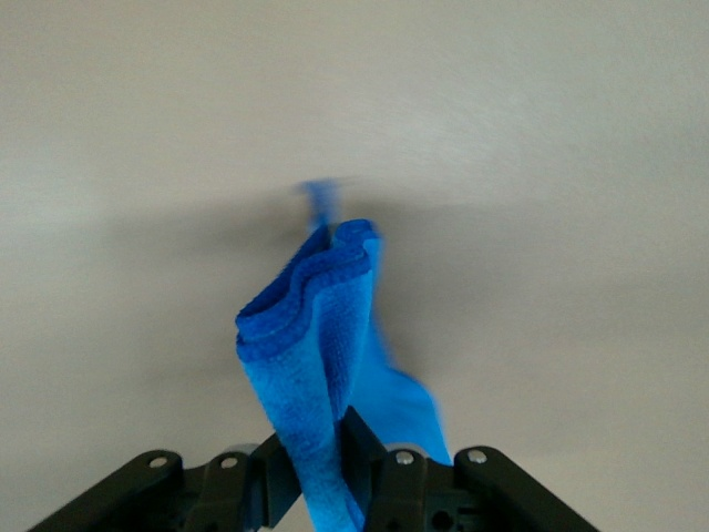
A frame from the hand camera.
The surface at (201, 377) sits 26.7 centimetres from the camera.
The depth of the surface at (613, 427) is 26.2 centimetres.
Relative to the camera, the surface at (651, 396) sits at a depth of 25.7 centimetres.
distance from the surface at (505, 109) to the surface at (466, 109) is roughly 2.0 centimetres
